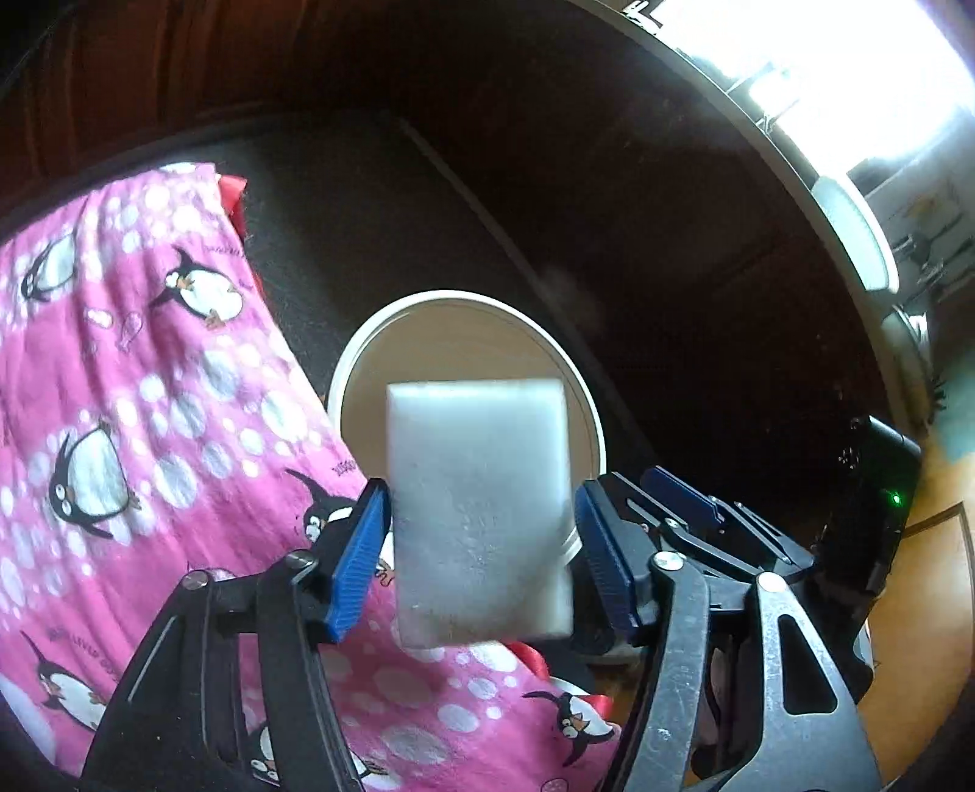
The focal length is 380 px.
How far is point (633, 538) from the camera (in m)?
0.083
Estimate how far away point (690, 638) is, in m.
0.048
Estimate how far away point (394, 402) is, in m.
0.115
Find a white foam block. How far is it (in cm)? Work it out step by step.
Pixel: (479, 455)
Endpoints: (393, 517), (571, 507)
Size in the image = sqrt((571 - 393)^2 + (517 - 507)^2) = 178 px
Actual size ≈ 5.4 cm
Depth = focal length * actual size / size in the image = 380 * 5.4 / 178 = 11.5 cm
